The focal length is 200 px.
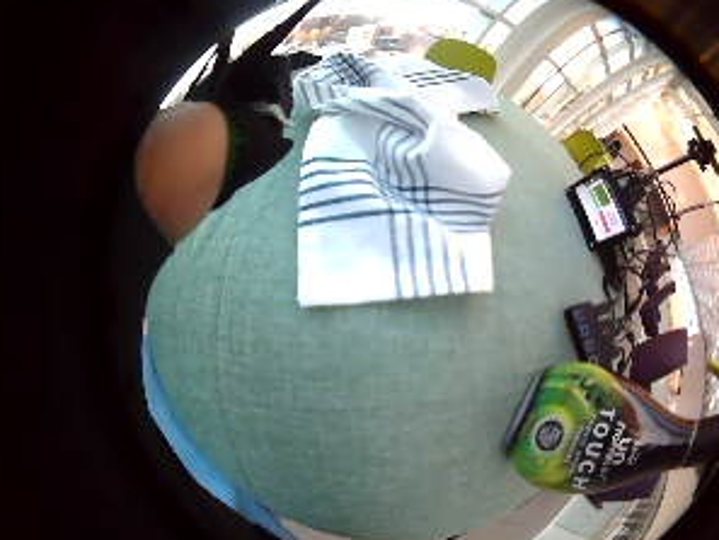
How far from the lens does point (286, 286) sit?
0.143m

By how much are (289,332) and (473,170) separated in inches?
7.00

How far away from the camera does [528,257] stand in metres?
0.153

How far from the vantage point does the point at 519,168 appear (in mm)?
190

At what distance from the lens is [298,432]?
0.109m

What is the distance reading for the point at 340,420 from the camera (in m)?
0.115

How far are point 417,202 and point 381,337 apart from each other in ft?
0.370

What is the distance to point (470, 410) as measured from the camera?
0.115 m

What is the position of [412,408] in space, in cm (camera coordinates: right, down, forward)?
(3.3, 10.2, 11.9)

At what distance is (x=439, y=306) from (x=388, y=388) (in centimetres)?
7.4

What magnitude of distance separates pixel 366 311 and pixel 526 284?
6.20 inches

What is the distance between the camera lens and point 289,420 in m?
0.112

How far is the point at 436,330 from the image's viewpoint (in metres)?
0.137

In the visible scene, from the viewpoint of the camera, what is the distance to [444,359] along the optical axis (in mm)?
131

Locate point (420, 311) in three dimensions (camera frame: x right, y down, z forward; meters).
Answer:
(0.044, 0.031, 0.141)

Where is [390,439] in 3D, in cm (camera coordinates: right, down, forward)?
(1.3, 12.5, 11.1)

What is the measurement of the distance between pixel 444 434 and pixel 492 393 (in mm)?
55

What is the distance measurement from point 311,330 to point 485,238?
0.530ft
